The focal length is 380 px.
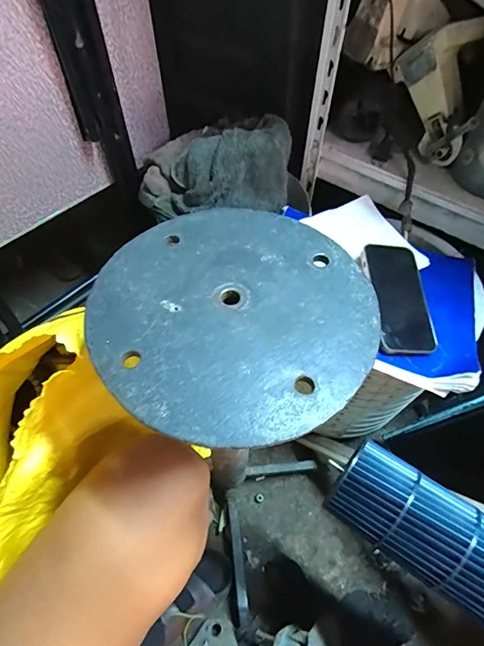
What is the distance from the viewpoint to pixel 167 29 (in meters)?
0.690

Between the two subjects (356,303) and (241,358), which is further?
(356,303)

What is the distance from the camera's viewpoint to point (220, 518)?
0.689 m

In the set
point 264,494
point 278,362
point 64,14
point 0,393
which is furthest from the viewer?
point 264,494

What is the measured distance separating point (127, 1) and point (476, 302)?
688 mm

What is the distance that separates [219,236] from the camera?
33.0cm

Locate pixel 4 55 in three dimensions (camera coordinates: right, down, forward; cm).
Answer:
(-32.1, -35.8, 53.7)

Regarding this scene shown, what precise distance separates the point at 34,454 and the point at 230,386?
0.238 m

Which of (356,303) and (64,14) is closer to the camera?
(356,303)

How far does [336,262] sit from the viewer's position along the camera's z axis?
0.318 m

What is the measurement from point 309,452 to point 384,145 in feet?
1.877

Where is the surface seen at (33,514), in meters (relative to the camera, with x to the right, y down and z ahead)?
(-0.230, 0.212, 0.399)

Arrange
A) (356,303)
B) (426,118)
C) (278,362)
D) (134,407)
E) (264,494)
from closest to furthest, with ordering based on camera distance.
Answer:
(134,407) → (278,362) → (356,303) → (426,118) → (264,494)

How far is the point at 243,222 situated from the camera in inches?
13.47

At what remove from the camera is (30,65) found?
0.563 m

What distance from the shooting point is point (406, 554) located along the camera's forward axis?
0.345 m

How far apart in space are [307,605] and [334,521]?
15.2 centimetres

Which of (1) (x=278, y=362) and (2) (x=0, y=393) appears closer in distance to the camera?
(1) (x=278, y=362)

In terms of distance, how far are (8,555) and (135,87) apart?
2.396ft

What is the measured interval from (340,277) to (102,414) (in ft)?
0.954

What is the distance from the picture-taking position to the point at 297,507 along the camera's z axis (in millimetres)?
731

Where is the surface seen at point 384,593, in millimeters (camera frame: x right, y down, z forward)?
(244, 466, 635)

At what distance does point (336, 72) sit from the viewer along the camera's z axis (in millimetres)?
594
